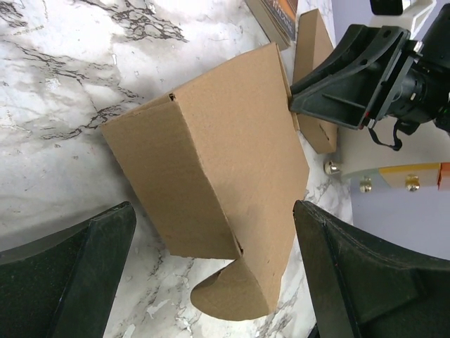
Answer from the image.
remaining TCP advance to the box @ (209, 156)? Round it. 0.01 m.
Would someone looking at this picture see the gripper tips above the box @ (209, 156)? No.
